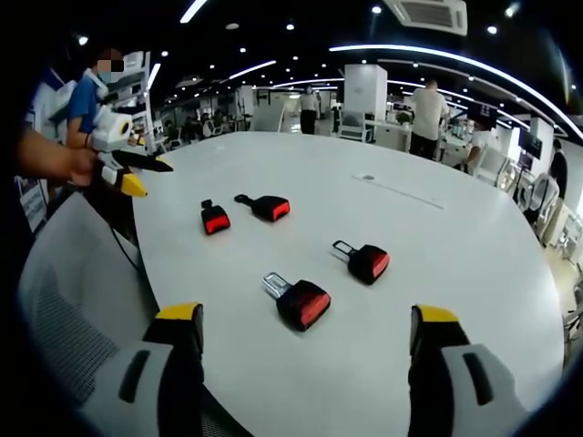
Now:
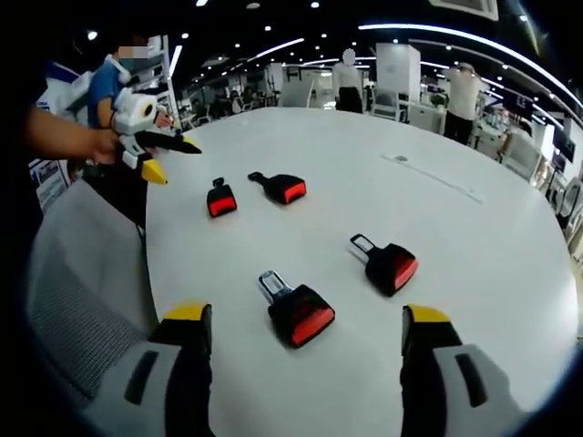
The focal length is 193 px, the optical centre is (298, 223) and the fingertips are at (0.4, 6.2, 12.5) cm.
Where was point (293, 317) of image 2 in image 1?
[298, 306]
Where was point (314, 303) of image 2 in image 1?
[314, 293]
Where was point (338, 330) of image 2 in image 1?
[334, 313]
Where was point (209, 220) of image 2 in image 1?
[206, 238]
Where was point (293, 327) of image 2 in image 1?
[300, 313]
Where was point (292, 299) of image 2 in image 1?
[295, 292]
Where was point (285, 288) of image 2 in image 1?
[287, 284]
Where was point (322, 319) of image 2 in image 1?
[322, 304]
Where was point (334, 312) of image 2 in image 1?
[330, 298]
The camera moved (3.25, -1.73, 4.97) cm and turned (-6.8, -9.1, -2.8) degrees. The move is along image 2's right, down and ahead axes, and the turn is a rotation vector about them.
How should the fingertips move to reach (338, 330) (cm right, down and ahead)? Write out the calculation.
Same point in image 1: (334, 313)
Lens distortion: too large to triangulate
Depth by eye ~ 16.2 cm
Right of the camera ~ 3.8 cm
Down from the camera ~ 10.3 cm
Offset = (right, down, depth) - fingertips = (3.8, 10.3, 16.2) - (0.4, 6.2, 12.5) = (3.4, 4.1, 3.7) cm
Between the fingers? no
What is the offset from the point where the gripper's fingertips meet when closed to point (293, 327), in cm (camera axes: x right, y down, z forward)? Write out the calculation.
Same point in image 1: (300, 313)
Lens distortion: too large to triangulate
Depth by eye ~ 14.6 cm
Right of the camera ~ -0.4 cm
Down from the camera ~ 8.8 cm
Offset = (right, down, depth) - fingertips = (-0.4, 8.8, 14.6) - (0.4, 6.2, 12.5) = (-0.8, 2.6, 2.1) cm
Between the fingers? no
